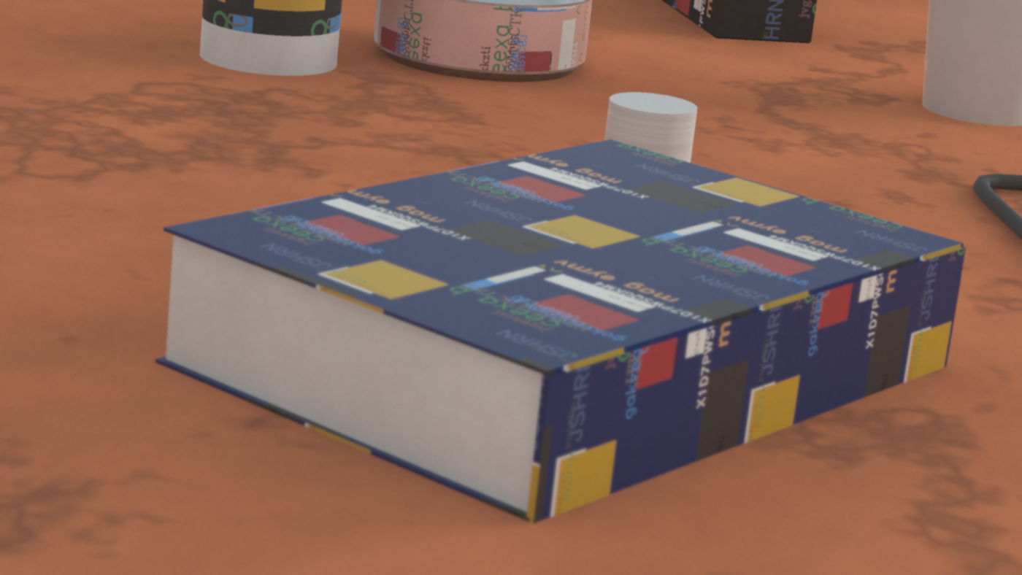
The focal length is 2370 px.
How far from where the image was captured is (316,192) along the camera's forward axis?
735mm

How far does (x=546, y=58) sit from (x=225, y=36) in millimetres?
124

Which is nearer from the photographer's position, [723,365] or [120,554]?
[120,554]

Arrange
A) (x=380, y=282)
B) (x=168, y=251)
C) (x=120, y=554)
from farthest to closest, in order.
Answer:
1. (x=168, y=251)
2. (x=380, y=282)
3. (x=120, y=554)

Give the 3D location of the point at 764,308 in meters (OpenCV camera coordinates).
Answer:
(0.059, 0.005, 0.555)

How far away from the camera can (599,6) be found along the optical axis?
3.557 ft

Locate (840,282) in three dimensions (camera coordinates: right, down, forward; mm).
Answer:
(81, -1, 579)

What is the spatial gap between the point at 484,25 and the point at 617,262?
1.117 ft

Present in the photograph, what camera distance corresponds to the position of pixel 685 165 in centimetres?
67.4

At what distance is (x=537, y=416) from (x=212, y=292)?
3.95 inches

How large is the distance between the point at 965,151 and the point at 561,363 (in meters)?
0.417

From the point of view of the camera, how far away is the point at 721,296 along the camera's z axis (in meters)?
0.557

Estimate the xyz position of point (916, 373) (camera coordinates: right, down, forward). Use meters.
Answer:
(0.106, 0.023, 0.622)

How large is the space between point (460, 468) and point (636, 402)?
0.042 meters

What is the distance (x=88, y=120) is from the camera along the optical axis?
2.592ft

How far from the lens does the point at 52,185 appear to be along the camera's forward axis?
712mm

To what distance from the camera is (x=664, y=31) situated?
104.3 centimetres

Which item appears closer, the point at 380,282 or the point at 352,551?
the point at 352,551

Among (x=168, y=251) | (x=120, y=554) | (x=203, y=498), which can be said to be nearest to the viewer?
(x=120, y=554)

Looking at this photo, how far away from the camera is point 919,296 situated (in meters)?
0.611

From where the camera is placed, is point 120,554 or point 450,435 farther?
point 450,435

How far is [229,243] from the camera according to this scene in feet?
1.827

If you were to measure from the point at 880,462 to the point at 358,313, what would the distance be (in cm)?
13.0
